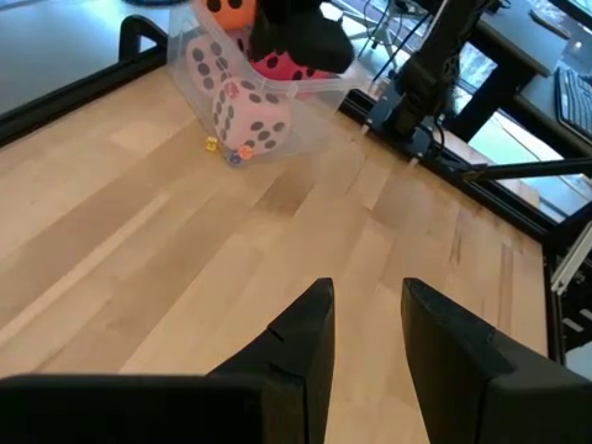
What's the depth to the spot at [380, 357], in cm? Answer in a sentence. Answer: The range from the camera to the spot at [380, 357] is 45.3 cm.
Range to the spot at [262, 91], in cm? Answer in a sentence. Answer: The z-distance from the camera to the spot at [262, 91] is 44.5 cm.
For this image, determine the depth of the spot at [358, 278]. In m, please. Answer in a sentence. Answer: The spot at [358, 278] has a depth from the camera of 0.511 m.
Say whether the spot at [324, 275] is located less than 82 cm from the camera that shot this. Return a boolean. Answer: true
